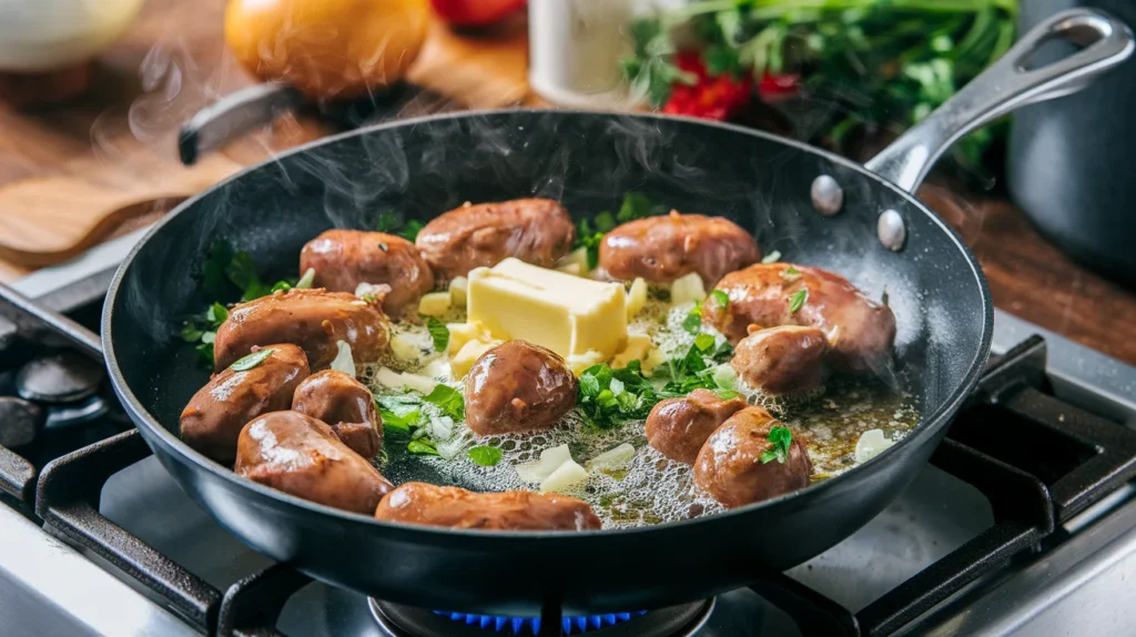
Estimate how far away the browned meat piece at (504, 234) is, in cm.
81.6
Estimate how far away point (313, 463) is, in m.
0.683
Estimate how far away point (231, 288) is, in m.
0.804
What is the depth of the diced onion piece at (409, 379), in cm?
76.5
